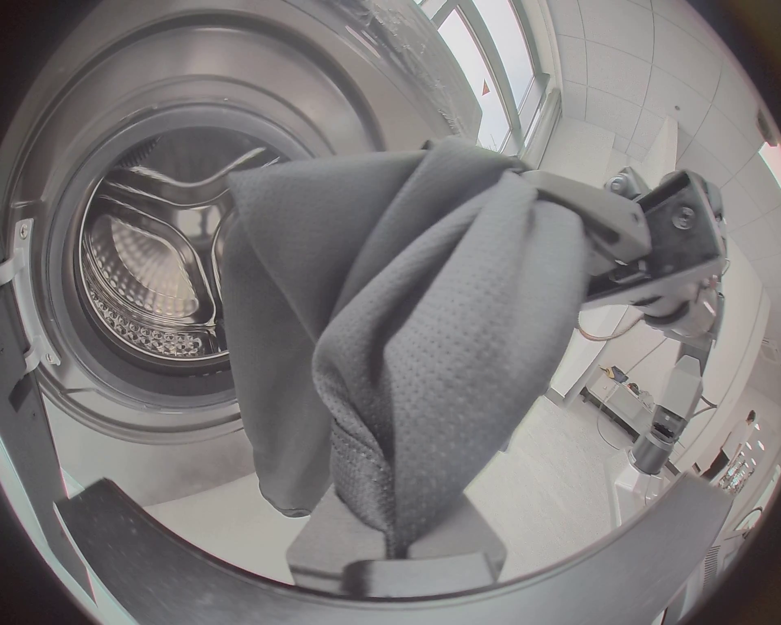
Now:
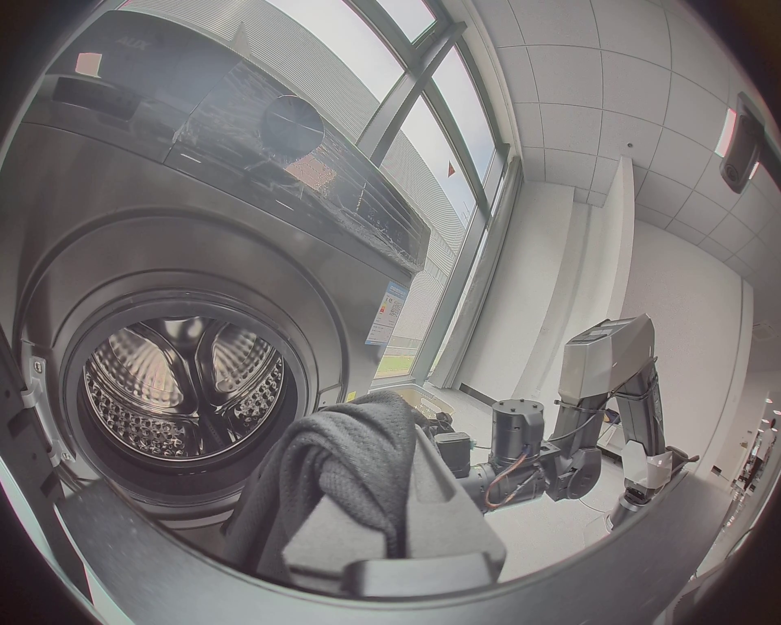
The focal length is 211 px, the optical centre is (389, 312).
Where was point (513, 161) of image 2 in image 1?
[552, 93]
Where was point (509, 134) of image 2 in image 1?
[550, 64]
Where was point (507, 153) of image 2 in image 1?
[546, 83]
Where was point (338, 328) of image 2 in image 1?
hidden
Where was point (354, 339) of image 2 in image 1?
hidden
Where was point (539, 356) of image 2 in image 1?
hidden
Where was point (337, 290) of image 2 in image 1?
[392, 136]
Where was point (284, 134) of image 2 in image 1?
out of view
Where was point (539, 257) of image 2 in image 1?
hidden
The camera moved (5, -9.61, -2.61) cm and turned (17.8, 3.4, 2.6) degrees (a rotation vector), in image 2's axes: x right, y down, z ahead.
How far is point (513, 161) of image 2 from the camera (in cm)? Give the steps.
In image 1: (552, 93)
Lens distortion: too large to triangulate
Estimated depth ≈ 200.8 cm
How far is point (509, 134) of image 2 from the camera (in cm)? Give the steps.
In image 1: (550, 64)
Lens distortion: too large to triangulate
Estimated depth ≈ 171.1 cm
